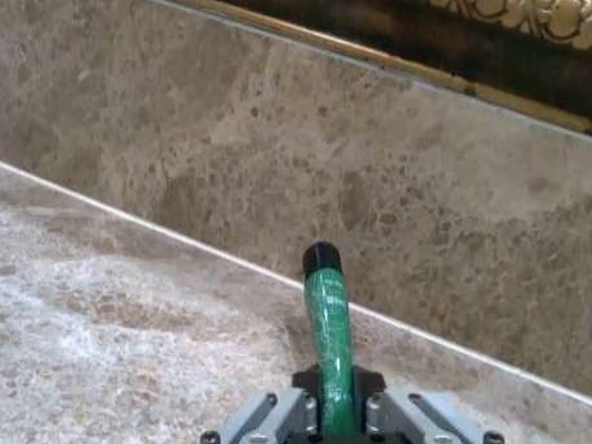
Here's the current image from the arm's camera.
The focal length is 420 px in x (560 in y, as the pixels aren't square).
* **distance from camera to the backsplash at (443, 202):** 27cm.
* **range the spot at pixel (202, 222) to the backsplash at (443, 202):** 17cm.
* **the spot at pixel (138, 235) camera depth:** 31cm.
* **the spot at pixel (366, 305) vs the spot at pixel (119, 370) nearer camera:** The spot at pixel (119, 370).
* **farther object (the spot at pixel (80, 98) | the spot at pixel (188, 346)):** The spot at pixel (80, 98).
